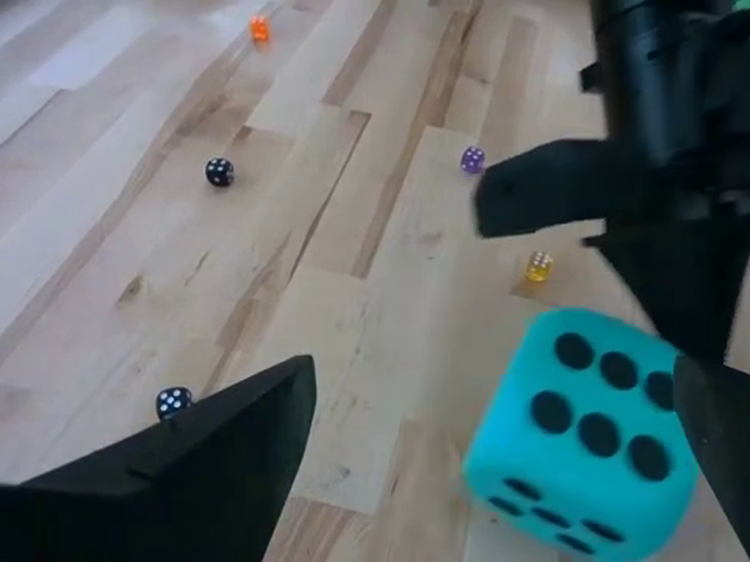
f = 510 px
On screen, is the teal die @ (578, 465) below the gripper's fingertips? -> yes
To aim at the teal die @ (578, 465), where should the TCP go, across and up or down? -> right 0.035 m, down 0.069 m
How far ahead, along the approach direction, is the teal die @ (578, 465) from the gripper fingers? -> 0.054 m
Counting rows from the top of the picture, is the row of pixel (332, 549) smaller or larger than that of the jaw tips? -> larger
